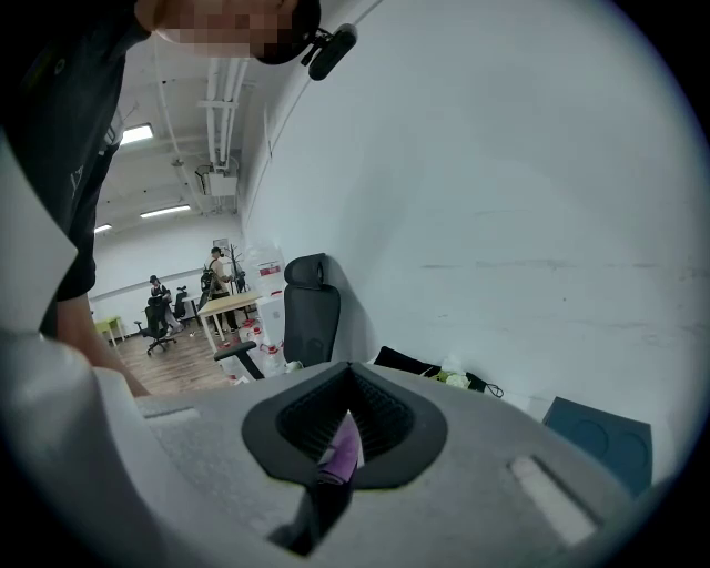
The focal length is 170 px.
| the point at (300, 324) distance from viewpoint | 34.2 inches. |
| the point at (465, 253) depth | 13.1 inches. |
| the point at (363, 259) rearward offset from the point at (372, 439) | 20.4 inches. |
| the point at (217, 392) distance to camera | 2.3 inches. |
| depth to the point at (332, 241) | 28.3 inches. |
